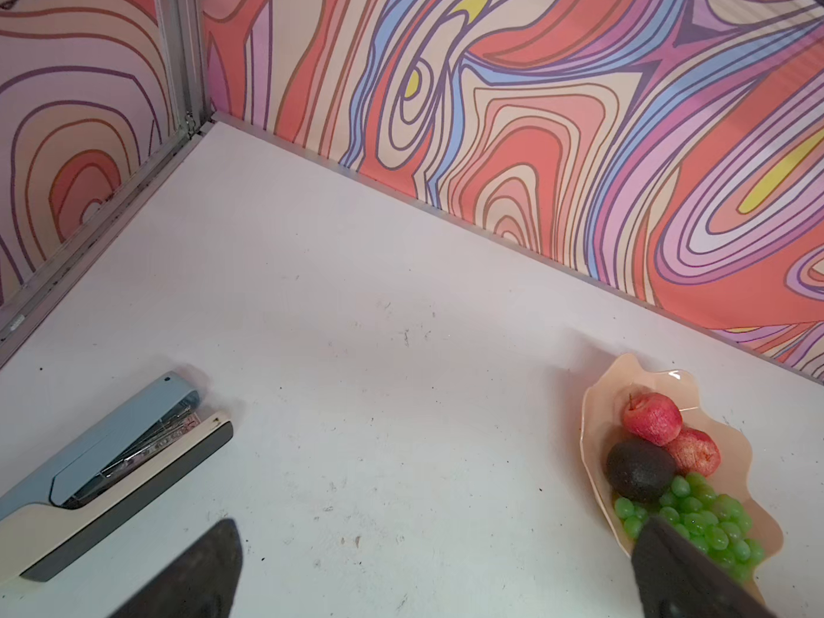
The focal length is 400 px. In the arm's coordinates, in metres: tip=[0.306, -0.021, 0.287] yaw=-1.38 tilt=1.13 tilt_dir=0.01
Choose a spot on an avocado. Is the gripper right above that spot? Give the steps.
Avocado: at (638, 464)
Spot straight below the gripper: (298, 606)
Gap right in the picture ≈ 0.313 m
Gap up in the picture ≈ 0.113 m
Picture right, in the arm's axes = (cos(yaw), sin(yaw)) = (cos(-1.38), sin(-1.38)) = (0.190, -0.982)
Picture up, in the arm's axes = (-sin(yaw), cos(yaw)) = (0.982, 0.190)
Move = gap right · picture right + gap up · picture up = 0.313 · (0.190, -0.982) + 0.113 · (0.982, 0.190) = (0.170, -0.286) m
New position = tip + move = (0.306, -0.021) + (0.170, -0.286) = (0.476, -0.307) m
Length of the move = √(0.170² + (-0.286)²) = 0.333 m
Lined up (within 0.02 m)? 0.333 ≥ 0.02, so no
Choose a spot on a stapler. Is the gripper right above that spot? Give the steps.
Stapler: at (150, 441)
Spot straight below the gripper: (298, 606)
Gap right in the picture ≈ -0.128 m
Gap up in the picture ≈ 0.093 m
Picture right, in the arm's axes = (cos(yaw), sin(yaw)) = (cos(-1.38), sin(-1.38)) = (0.190, -0.982)
Picture up, in the arm's axes = (-sin(yaw), cos(yaw)) = (0.982, 0.190)
Move = gap right · picture right + gap up · picture up = -0.128 · (0.190, -0.982) + 0.093 · (0.982, 0.190) = (0.067, 0.143) m
New position = tip + move = (0.306, -0.021) + (0.067, 0.143) = (0.373, 0.122) m
Length of the move = √(0.067² + 0.143²) = 0.158 m
Lined up (within 0.02 m)? 0.158 ≥ 0.02, so no
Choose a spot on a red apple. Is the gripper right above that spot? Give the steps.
Red apple: at (649, 417)
Spot straight below the gripper: (298, 606)
Gap right in the picture ≈ 0.346 m
Gap up in the picture ≈ 0.164 m
Picture right, in the arm's axes = (cos(yaw), sin(yaw)) = (cos(-1.38), sin(-1.38)) = (0.190, -0.982)
Picture up, in the arm's axes = (-sin(yaw), cos(yaw)) = (0.982, 0.190)
Move = gap right · picture right + gap up · picture up = 0.346 · (0.190, -0.982) + 0.164 · (0.982, 0.190) = (0.227, -0.309) m
New position = tip + move = (0.306, -0.021) + (0.227, -0.309) = (0.533, -0.330) m
Length of the move = √(0.227² + (-0.309)²) = 0.383 m
Lined up (within 0.02 m)? 0.383 ≥ 0.02, so no
